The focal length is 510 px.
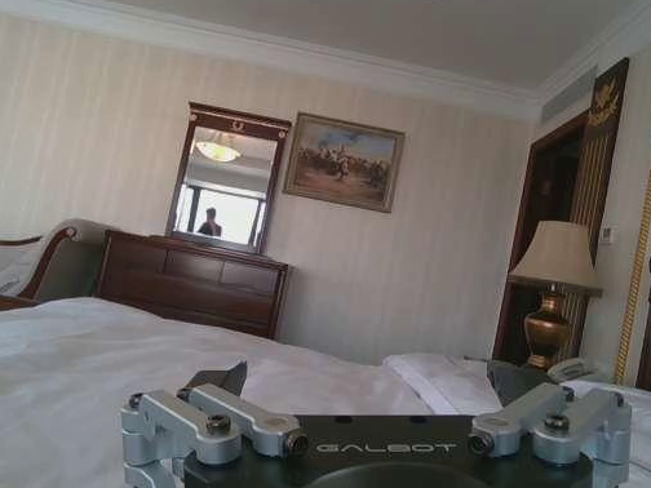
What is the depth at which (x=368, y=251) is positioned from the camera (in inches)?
144.64

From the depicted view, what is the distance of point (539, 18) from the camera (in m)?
2.810

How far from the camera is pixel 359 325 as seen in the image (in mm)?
3638

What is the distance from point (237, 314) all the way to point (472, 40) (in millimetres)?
2274

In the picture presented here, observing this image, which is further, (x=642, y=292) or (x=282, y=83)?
(x=282, y=83)

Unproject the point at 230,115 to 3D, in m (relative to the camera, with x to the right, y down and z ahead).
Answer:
(-0.672, -0.912, 3.644)

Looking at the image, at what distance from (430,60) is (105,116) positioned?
2.367 m

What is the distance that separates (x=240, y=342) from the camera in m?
1.442

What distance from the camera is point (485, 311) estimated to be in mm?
3645

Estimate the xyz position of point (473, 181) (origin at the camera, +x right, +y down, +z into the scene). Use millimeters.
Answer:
(1092, -460, 3704)

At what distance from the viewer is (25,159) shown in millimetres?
3700

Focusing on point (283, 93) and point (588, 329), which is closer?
point (588, 329)

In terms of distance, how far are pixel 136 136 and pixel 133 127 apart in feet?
0.227

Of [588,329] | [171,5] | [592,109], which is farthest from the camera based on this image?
[171,5]

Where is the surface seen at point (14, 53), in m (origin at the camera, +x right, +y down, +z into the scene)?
(-2.242, -1.377, 3.741)

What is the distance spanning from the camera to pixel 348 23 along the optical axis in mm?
3308

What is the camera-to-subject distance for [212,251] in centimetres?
319.3

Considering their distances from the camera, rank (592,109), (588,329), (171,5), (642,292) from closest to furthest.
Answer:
(642,292) < (588,329) < (592,109) < (171,5)

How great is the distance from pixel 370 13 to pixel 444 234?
1.578 metres

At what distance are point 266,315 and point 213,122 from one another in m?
1.478

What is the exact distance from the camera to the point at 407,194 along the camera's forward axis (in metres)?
3.699

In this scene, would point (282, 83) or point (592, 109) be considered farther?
point (282, 83)

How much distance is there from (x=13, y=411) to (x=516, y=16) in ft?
9.932
